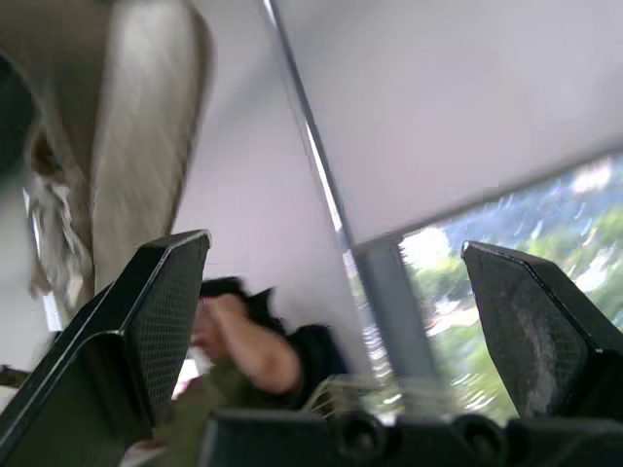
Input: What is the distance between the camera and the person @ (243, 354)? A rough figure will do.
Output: 884 mm
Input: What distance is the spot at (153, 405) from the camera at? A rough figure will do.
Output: 71 mm
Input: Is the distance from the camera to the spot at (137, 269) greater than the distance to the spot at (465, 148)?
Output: no
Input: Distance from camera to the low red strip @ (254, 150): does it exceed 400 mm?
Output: no low red strip in this image
